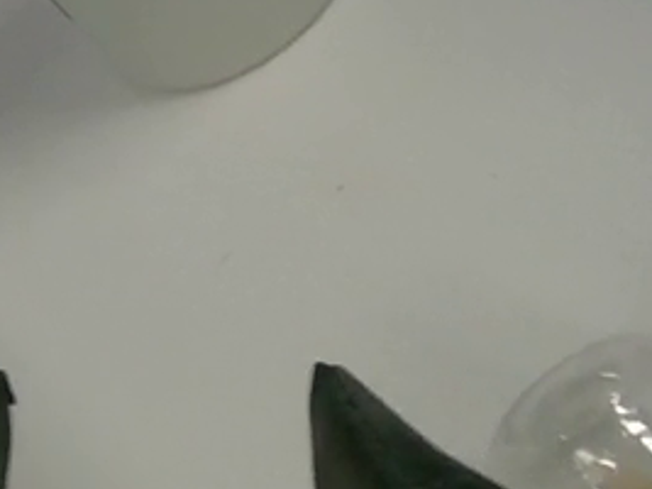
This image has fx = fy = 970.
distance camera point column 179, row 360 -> 16.4 inches
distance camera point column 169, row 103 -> 20.4 inches
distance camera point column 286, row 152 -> 18.2 inches
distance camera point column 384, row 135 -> 17.5 inches
